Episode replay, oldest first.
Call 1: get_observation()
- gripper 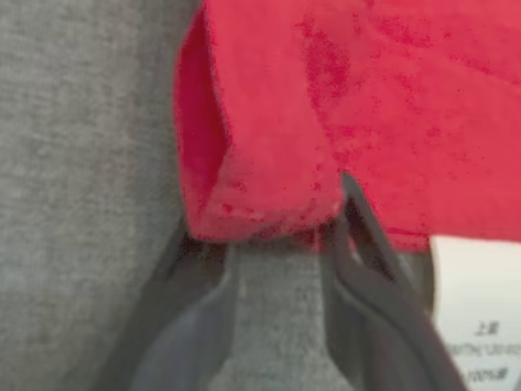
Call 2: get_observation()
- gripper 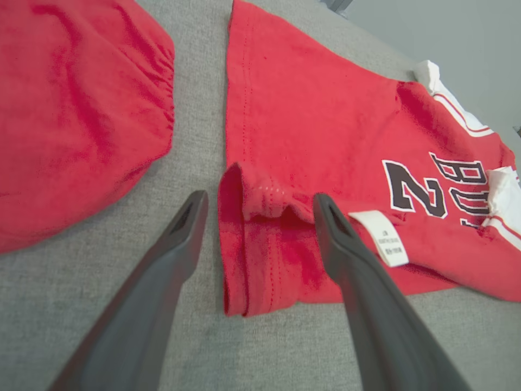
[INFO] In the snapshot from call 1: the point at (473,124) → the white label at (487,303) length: 33 millimeters
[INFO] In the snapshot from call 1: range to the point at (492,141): 119 millimeters
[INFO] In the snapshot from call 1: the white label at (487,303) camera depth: 115 millimeters
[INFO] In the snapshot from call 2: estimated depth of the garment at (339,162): 189 millimeters
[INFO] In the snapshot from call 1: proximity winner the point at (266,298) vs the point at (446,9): the point at (266,298)
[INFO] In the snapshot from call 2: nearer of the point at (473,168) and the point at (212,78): the point at (212,78)
